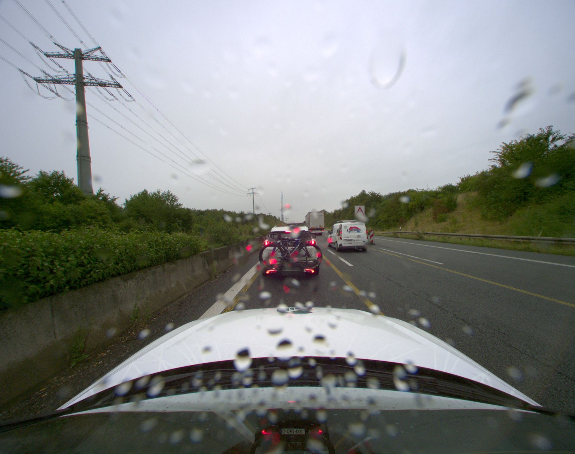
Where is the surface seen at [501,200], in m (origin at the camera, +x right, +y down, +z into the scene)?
(19.42, -2.27, 19.86)

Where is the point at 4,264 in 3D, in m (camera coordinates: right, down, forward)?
(-2.66, 0.35, 1.99)

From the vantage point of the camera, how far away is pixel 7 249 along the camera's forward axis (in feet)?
7.20

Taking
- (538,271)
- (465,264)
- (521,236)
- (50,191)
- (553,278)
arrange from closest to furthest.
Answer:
(553,278) → (538,271) → (465,264) → (521,236) → (50,191)

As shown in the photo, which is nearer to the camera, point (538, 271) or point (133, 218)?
point (538, 271)

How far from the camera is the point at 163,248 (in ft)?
15.0

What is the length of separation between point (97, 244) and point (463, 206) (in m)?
34.4

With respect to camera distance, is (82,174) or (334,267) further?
(82,174)

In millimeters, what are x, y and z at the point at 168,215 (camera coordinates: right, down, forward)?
(-23414, -1851, 40909)

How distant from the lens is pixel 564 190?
1465cm

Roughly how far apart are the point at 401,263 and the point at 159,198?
1702 inches

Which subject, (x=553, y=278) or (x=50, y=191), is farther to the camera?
(x=50, y=191)

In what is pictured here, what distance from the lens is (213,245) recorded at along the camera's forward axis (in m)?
7.21

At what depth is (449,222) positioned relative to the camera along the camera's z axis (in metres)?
25.3

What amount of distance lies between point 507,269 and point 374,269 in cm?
423

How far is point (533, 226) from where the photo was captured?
13.7 m

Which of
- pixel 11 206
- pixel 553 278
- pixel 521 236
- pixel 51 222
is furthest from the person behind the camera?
pixel 51 222

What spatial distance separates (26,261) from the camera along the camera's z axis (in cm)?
217

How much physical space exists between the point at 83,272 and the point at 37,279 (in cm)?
41

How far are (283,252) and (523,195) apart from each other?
25655 millimetres

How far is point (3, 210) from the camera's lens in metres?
17.9

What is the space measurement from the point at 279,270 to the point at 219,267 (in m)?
2.82

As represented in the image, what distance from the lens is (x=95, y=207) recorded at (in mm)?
26250
